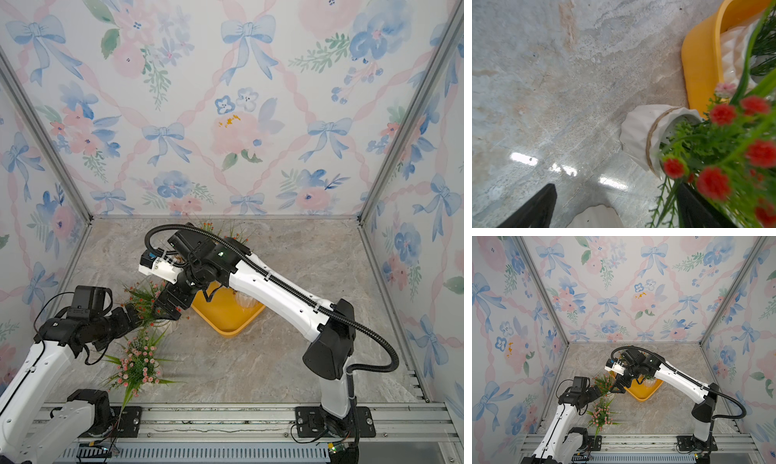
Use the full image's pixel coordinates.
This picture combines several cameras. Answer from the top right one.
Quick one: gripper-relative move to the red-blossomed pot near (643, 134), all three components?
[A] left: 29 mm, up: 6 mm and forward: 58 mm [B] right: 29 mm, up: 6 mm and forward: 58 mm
[B] right: 29 mm, up: 6 mm and forward: 58 mm
